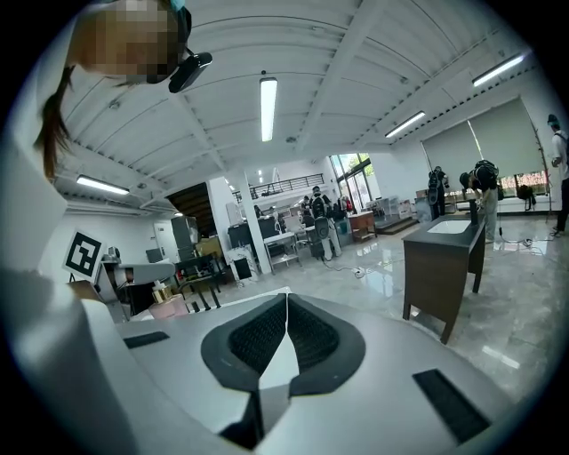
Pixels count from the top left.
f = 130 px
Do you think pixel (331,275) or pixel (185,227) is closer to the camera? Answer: Pixel (331,275).
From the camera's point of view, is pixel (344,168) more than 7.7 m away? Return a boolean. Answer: False
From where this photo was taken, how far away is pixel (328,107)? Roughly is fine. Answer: It's about 1.9 m away.
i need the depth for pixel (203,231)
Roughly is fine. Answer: Maybe 3.9 m.
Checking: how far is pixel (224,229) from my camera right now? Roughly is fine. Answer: Somewhere near 3.5 m.
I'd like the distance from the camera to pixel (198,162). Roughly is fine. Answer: 2.6 m.
